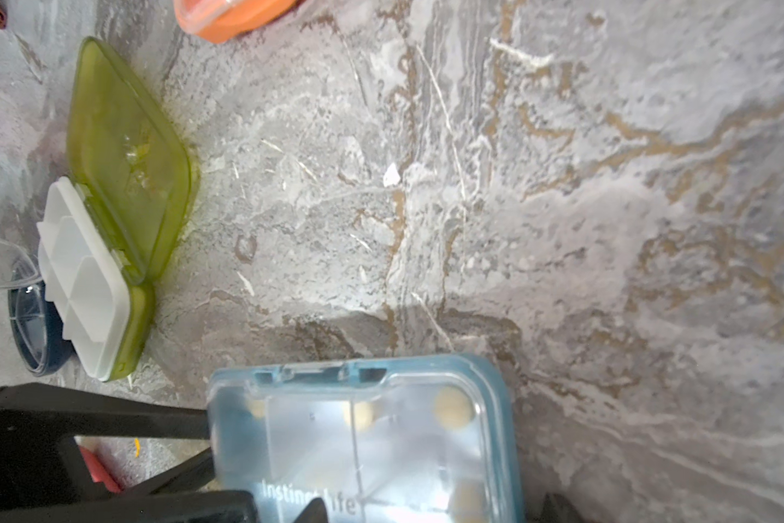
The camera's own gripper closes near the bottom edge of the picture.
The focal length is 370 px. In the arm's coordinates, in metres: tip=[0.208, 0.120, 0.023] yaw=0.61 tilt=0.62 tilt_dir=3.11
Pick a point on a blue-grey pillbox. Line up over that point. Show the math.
Blue-grey pillbox: at (367, 475)
Going straight down, the gripper lands at: (443, 519)
Error right in the image ≈ -0.021 m
Error up in the image ≈ 0.009 m
Image right, in the arm's axes = (cos(yaw), sin(yaw)) = (cos(0.61), sin(0.61)) = (0.820, 0.573)
Image up, in the arm's axes = (-sin(yaw), cos(yaw)) = (-0.573, 0.820)
Move = error right × image right + error up × image up = -0.021 × (0.820, 0.573) + 0.009 × (-0.573, 0.820) = (-0.022, -0.005) m
New position = tip + move = (0.208, 0.120) + (-0.022, -0.005) = (0.186, 0.115) m
Length of the move = √((-0.022)² + (-0.005)²) = 0.023 m
Lined up to begin with (within 0.02 m)? 0.023 ≥ 0.02, so no
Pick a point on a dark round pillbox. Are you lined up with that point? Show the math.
Dark round pillbox: at (30, 326)
Going straight down, the gripper lands at: (443, 519)
Error right in the image ≈ -0.313 m
Error up in the image ≈ 0.021 m
Image right, in the arm's axes = (cos(yaw), sin(yaw)) = (cos(0.61), sin(0.61)) = (0.820, 0.573)
Image up, in the arm's axes = (-sin(yaw), cos(yaw)) = (-0.573, 0.820)
Move = error right × image right + error up × image up = -0.313 × (0.820, 0.573) + 0.021 × (-0.573, 0.820) = (-0.269, -0.162) m
New position = tip + move = (0.208, 0.120) + (-0.269, -0.162) = (-0.061, -0.042) m
Length of the move = √((-0.269)² + (-0.162)²) = 0.314 m
Lined up (within 0.02 m)? 0.314 ≥ 0.02, so no
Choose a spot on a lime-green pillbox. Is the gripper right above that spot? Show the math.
Lime-green pillbox: at (124, 174)
Going straight down, the gripper lands at: (443, 519)
Error right in the image ≈ -0.187 m
Error up in the image ≈ 0.103 m
Image right, in the arm's axes = (cos(yaw), sin(yaw)) = (cos(0.61), sin(0.61)) = (0.820, 0.573)
Image up, in the arm's axes = (-sin(yaw), cos(yaw)) = (-0.573, 0.820)
Move = error right × image right + error up × image up = -0.187 × (0.820, 0.573) + 0.103 × (-0.573, 0.820) = (-0.212, -0.023) m
New position = tip + move = (0.208, 0.120) + (-0.212, -0.023) = (-0.004, 0.097) m
Length of the move = √((-0.212)² + (-0.023)²) = 0.213 m
Lined up (within 0.02 m)? 0.213 ≥ 0.02, so no
